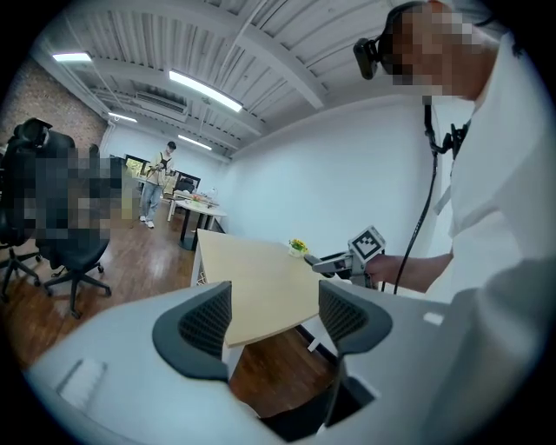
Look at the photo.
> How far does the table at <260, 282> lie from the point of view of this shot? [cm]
That's 63.5 centimetres.
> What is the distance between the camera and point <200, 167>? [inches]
Around 208.6 inches.
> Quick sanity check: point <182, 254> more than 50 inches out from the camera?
yes
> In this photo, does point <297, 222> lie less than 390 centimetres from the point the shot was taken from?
yes
